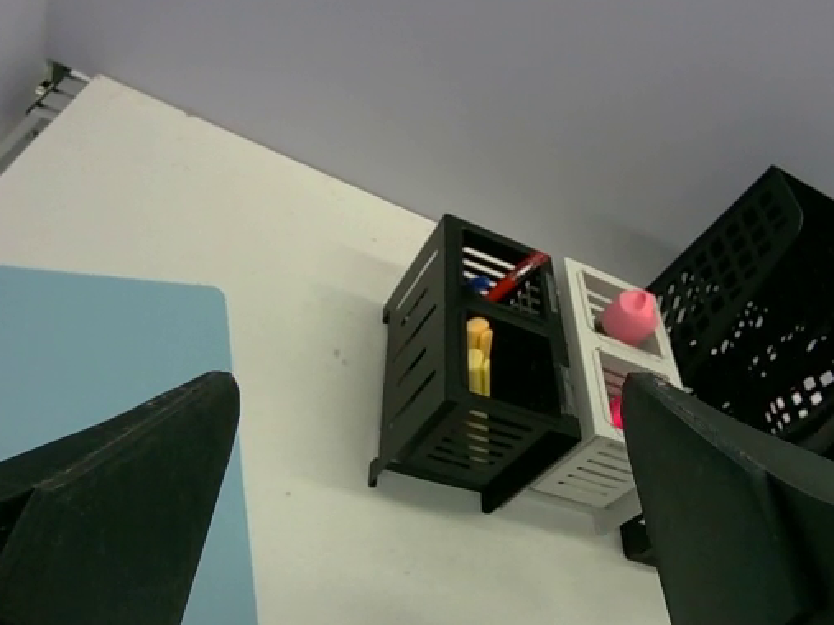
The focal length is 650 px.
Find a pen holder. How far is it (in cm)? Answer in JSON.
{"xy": [446, 435], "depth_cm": 45.1}
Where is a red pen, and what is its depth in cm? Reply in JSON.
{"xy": [538, 259], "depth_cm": 54.2}
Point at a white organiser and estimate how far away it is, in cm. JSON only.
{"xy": [593, 481], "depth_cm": 51.7}
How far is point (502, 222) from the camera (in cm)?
74.4
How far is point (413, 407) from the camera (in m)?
0.454
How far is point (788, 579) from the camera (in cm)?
7.7
